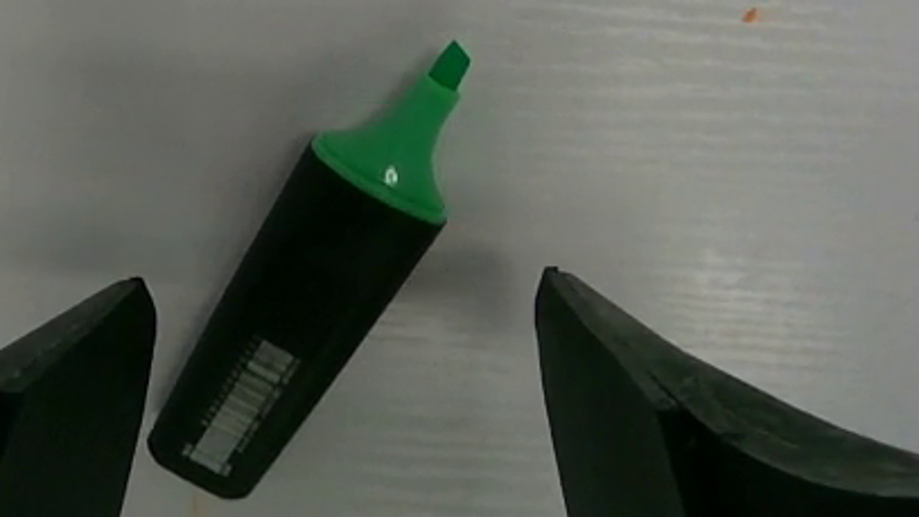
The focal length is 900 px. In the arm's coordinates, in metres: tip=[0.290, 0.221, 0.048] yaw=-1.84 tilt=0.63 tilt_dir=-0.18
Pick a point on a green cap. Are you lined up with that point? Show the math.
Green cap: at (382, 154)
Going straight down, the gripper lands at: (347, 282)
Gap right in the image ≈ 0.006 m
Gap up in the image ≈ 0.022 m
Image right, in the arm's axes = (cos(yaw), sin(yaw)) = (cos(-1.84), sin(-1.84)) = (-0.266, -0.964)
Image up, in the arm's axes = (-sin(yaw), cos(yaw)) = (0.964, -0.266)
Move = gap right × image right + gap up × image up = 0.006 × (-0.266, -0.964) + 0.022 × (0.964, -0.266) = (0.020, -0.012) m
Target = tip + move = (0.290, 0.221) + (0.020, -0.012) = (0.310, 0.209) m
Length of the move = √(0.020² + (-0.012)²) = 0.023 m
Lined up (within 0.02 m)? 0.023 ≥ 0.02, so no
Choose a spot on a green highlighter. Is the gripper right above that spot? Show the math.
Green highlighter: at (357, 215)
Going straight down, the gripper lands at: (347, 282)
Gap right in the image ≈ 0.002 m
Gap up in the image ≈ 0.012 m
Image right, in the arm's axes = (cos(yaw), sin(yaw)) = (cos(-1.84), sin(-1.84)) = (-0.266, -0.964)
Image up, in the arm's axes = (-sin(yaw), cos(yaw)) = (0.964, -0.266)
Move = gap right × image right + gap up × image up = 0.002 × (-0.266, -0.964) + 0.012 × (0.964, -0.266) = (0.011, -0.005) m
Target = tip + move = (0.290, 0.221) + (0.011, -0.005) = (0.301, 0.216) m
Length of the move = √(0.011² + (-0.005)²) = 0.012 m
Lined up (within 0.02 m)? 0.012 < 0.02, so yes
